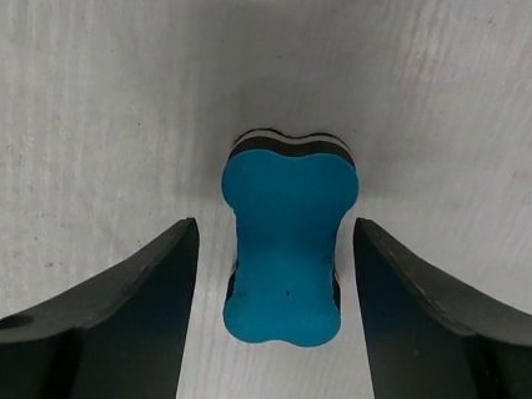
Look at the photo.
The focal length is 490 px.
<question>Give the depth of the small blue eraser at x=286, y=245 relative to the camera. (Unit: inches) Answer in JSON.</question>
<answer>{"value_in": 5.8}</answer>
